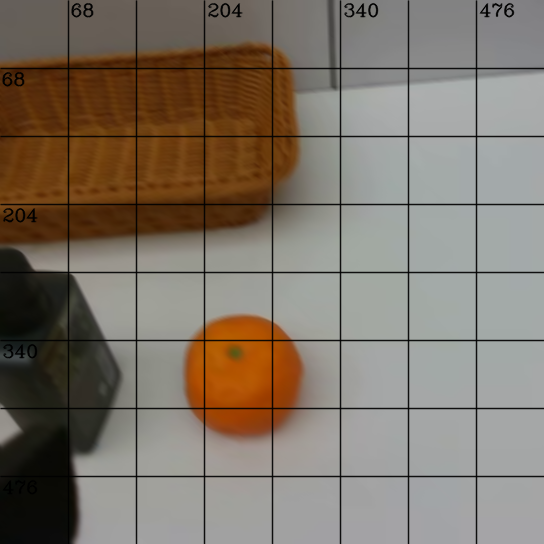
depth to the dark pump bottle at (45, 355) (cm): 36
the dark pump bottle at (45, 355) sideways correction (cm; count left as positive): 14
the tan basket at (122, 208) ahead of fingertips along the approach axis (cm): 40
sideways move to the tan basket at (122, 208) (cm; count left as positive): 15
